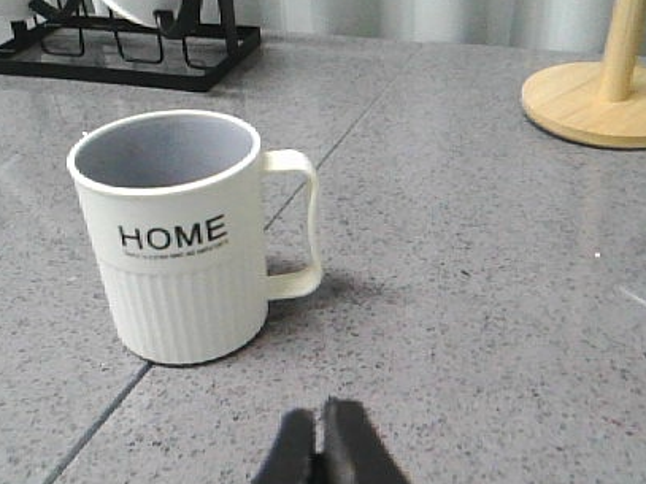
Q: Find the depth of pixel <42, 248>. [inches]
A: 18 inches
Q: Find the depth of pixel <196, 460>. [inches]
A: 12 inches
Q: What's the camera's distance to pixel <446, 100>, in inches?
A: 24 inches
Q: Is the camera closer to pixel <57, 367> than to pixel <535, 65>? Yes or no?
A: Yes
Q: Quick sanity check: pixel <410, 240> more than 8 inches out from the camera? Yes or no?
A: Yes
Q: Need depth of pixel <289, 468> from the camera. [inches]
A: 4 inches
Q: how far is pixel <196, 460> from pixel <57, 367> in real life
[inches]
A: 4 inches
